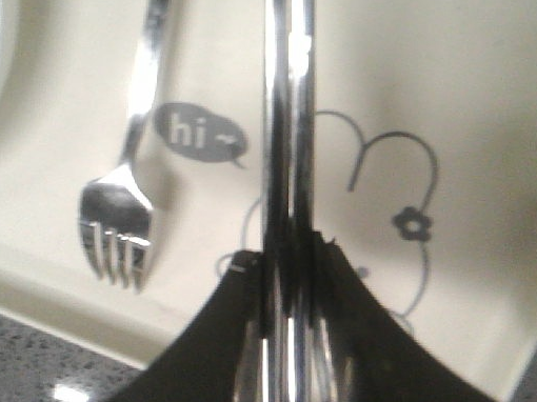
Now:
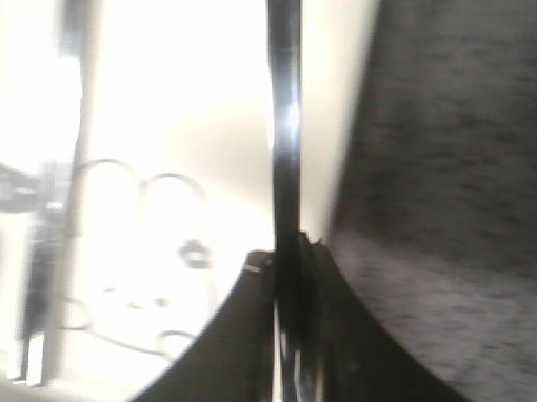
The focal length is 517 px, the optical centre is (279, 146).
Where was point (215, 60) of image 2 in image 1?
[483, 6]
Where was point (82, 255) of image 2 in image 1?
hidden
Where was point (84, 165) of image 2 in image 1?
hidden
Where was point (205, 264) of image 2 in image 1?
[425, 236]
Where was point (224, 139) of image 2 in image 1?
[475, 98]
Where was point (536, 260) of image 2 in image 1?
out of view
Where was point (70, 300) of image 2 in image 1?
hidden
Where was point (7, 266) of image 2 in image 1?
[192, 220]
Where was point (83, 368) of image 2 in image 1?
hidden
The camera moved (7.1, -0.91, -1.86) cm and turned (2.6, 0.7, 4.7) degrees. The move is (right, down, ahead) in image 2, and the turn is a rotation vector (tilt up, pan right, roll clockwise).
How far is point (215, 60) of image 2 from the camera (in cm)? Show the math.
Match in image 1: (483, 6)
Lens distortion: small
Corrected for the turn = (483, 6) rotated by (-2.6, -0.7, -4.7) degrees = (462, 16)
Shift in x = 462 − 215 = 247 px
Pixels from centre = 462 − 279 = 183 px
Depth = (focal length × move right − pixels from centre × move ahead) ÷ shift = (517 × 7.1 − 183 × (-1.86)) ÷ 247 = (3670.7 − (-340.38)) ÷ 247 = 4011.08 ÷ 247 = 16.2 cm
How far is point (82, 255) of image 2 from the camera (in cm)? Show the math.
Match in image 1: hidden, so can't triangulate
Estimated depth ≈ 18.7 cm
